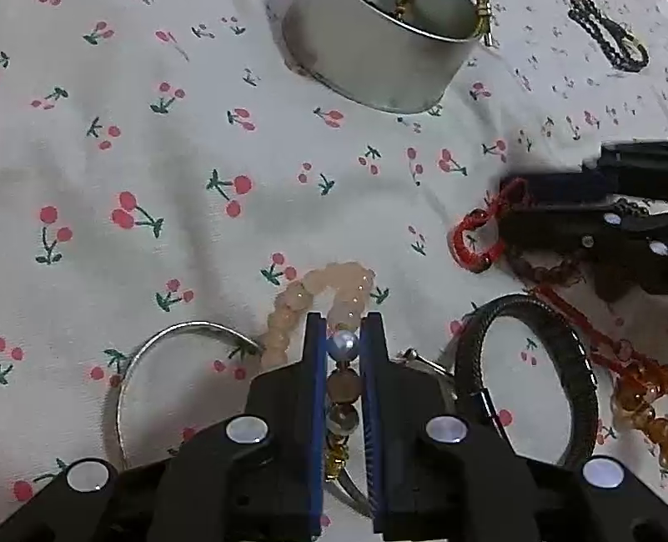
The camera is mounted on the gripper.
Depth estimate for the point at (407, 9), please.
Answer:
approximately 28.6cm
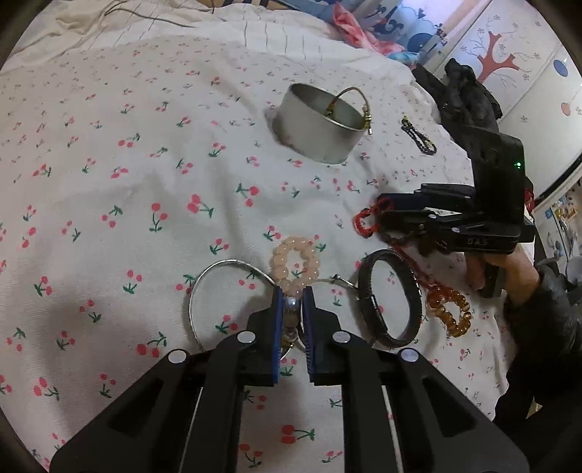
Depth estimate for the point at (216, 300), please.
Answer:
approximately 12.1cm
